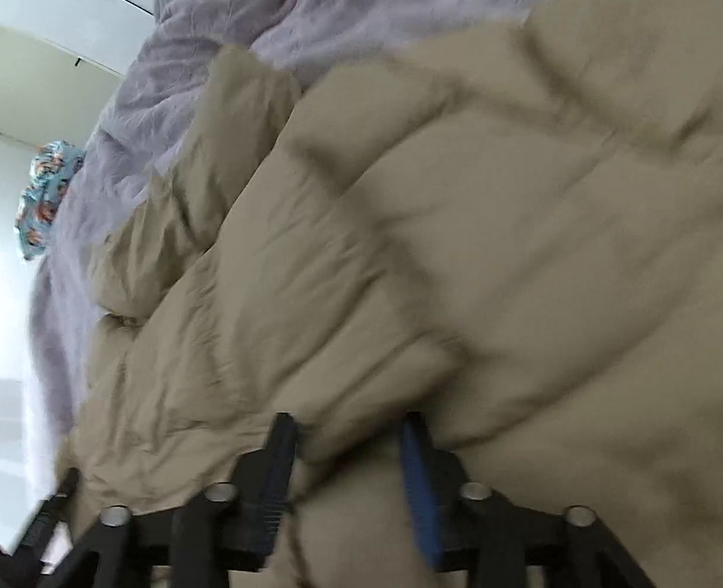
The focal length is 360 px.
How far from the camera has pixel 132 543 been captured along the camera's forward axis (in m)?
0.054

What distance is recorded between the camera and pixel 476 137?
134 millimetres

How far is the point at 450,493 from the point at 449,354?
4.7 cm

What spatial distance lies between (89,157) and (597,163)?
69.4cm

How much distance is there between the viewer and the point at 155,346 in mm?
196

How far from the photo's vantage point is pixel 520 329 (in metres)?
0.106

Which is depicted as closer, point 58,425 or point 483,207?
point 483,207

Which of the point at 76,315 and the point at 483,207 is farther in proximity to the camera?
the point at 76,315

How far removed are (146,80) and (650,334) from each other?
2.106 feet

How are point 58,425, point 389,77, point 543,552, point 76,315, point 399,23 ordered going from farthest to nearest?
point 76,315
point 58,425
point 399,23
point 389,77
point 543,552

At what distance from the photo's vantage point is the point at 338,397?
0.115 meters

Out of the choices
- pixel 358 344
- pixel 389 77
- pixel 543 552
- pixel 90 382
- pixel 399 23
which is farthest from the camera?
pixel 90 382

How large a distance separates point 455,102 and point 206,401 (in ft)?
0.601

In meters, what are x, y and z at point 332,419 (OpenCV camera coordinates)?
(-0.010, 0.042, 0.116)

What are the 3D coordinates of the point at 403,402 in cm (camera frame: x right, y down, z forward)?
(1.3, 3.4, 10.9)

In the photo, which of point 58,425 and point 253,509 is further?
point 58,425

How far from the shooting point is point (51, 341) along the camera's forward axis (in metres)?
0.442

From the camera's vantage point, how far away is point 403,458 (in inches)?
4.13

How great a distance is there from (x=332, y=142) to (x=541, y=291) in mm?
123

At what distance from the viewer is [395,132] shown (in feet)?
0.511

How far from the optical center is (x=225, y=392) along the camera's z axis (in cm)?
15.6

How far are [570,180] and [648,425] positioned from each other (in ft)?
0.274

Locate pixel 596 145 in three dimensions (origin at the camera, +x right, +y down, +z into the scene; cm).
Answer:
(8.7, -5.7, 10.5)
